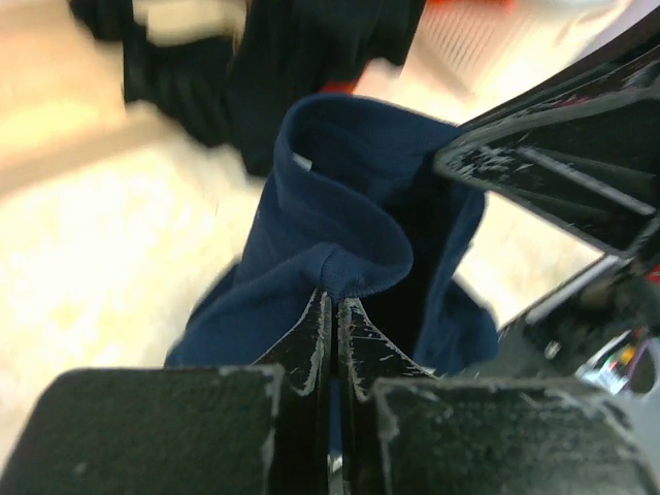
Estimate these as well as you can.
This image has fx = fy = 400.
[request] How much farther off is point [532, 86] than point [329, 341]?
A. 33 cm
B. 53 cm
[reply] B
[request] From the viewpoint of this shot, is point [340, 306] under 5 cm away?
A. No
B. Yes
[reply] A
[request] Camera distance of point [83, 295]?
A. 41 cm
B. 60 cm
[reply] A
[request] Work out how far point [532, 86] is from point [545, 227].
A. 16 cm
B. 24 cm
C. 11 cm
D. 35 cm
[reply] B
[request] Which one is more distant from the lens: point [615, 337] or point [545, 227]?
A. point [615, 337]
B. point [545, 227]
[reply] B
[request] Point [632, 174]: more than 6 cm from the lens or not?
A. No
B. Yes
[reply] B
